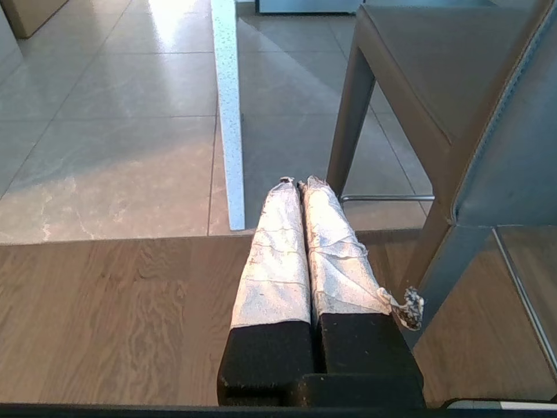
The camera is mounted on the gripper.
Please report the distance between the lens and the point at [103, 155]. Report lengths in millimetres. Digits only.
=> 1258
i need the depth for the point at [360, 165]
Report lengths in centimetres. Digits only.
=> 127.0
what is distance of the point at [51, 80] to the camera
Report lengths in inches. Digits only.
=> 64.3
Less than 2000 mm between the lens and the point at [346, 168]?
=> yes
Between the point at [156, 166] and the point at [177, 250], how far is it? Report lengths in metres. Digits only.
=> 0.376
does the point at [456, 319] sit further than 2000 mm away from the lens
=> no
